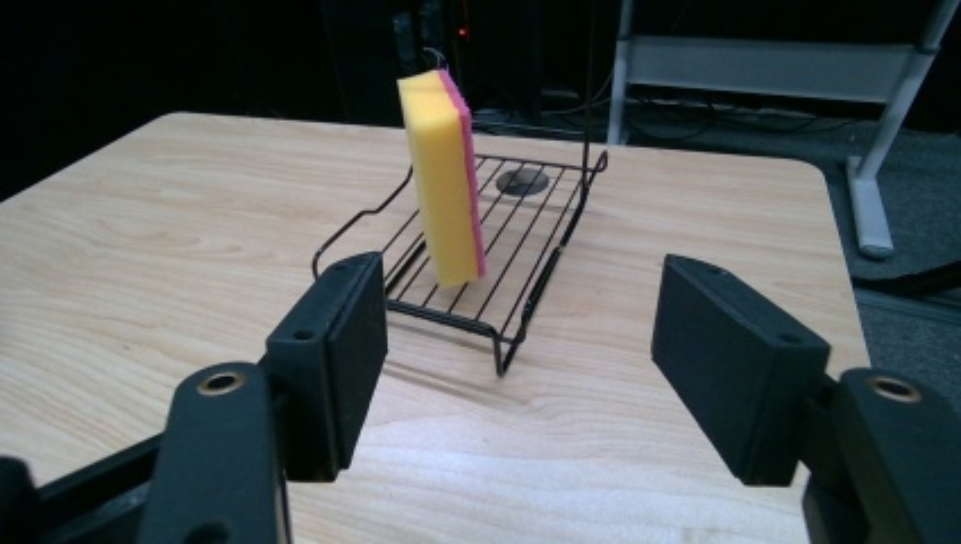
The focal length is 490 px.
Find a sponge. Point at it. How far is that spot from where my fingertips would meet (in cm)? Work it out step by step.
Where the fingertips would meet: pixel (518, 300), depth ≈ 11.2 cm
Sponge: pixel (431, 103), depth ≈ 25.4 cm
Forward = object depth - fingertip depth = 25.4 - 11.2 = 14.2 cm
Right of the fingertips ≈ -3.4 cm
Down from the fingertips ≈ -9.4 cm
Distance = √(forward² + right² + down²) = √(14.2² + (-3.4)² + (-9.4)²) = 17.4 cm
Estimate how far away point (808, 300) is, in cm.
31.6
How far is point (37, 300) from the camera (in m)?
0.404
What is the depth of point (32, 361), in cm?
35.0
